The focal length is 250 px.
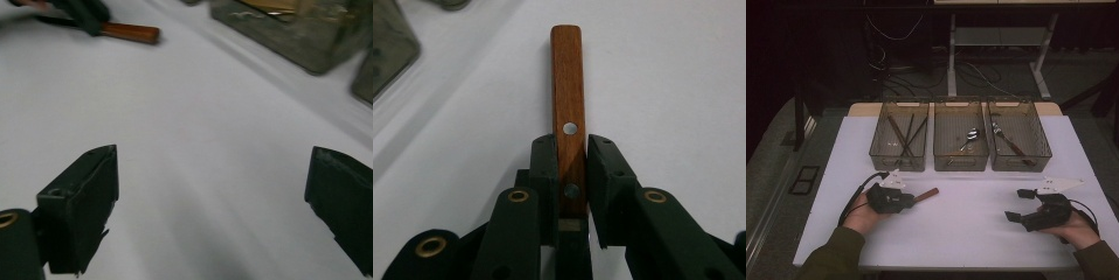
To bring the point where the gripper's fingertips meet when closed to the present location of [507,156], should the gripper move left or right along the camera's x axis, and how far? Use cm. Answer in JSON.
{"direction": "left", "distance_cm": 2.9}

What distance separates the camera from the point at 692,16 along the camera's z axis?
0.534ft

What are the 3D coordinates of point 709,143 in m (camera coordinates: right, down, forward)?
(0.073, 0.001, 0.125)

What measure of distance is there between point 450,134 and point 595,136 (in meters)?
0.069

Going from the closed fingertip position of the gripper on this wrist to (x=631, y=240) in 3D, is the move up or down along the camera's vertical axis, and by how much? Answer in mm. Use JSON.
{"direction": "down", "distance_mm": 21}

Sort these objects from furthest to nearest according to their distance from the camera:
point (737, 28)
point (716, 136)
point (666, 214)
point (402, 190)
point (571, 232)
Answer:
1. point (737, 28)
2. point (716, 136)
3. point (402, 190)
4. point (571, 232)
5. point (666, 214)

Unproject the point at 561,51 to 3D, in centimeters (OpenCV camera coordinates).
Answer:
(0.1, -3.8, 11.1)

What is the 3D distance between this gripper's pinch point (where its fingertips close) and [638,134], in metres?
0.037

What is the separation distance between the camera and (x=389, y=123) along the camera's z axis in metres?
0.119

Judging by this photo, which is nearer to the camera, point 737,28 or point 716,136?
point 716,136

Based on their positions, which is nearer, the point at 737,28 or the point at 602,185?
the point at 602,185

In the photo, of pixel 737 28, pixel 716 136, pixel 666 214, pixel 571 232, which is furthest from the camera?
pixel 737 28

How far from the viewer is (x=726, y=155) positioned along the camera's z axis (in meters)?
0.123

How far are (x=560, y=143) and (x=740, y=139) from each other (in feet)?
0.311

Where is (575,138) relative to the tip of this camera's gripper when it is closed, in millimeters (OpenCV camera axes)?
(1, -8, -18)

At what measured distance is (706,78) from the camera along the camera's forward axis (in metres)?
0.142

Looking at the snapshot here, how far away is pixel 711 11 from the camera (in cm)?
16.6

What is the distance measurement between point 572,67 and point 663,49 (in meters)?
0.072

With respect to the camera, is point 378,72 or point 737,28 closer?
point 378,72

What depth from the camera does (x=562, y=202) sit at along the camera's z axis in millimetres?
87

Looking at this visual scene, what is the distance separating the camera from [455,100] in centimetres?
12.7

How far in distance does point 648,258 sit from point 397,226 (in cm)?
9.6

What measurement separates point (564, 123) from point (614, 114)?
4.1 centimetres

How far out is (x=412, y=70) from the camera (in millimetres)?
132

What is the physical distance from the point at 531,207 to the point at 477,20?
13.2 cm

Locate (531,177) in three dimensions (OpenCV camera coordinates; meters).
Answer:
(-0.008, 0.011, 0.071)

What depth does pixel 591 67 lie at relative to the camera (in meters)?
0.141
